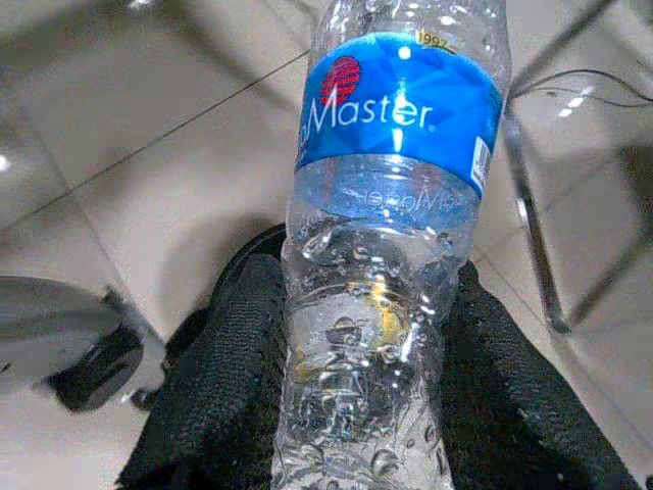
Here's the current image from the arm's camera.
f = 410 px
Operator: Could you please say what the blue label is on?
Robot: The blue label is on the plastic bottle.
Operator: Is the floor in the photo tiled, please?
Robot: Yes, the floor is tiled.
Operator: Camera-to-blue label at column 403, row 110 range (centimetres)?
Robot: The blue label at column 403, row 110 lies at roughly 8 cm from the camera.
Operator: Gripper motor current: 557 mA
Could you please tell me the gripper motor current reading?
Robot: 557 mA
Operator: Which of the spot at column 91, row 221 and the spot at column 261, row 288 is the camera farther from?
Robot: Given the spot at column 91, row 221 and the spot at column 261, row 288, the farther one from the lens is the spot at column 91, row 221.
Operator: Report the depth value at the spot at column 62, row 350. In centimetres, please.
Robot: The distance between the camera and the spot at column 62, row 350 comes out to 33 cm.
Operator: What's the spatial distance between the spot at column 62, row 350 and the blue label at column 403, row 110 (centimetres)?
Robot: The 3D distance between the spot at column 62, row 350 and the blue label at column 403, row 110 comes to 36 cm.
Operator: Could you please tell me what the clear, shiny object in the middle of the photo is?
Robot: It is a clear plastic water bottle.
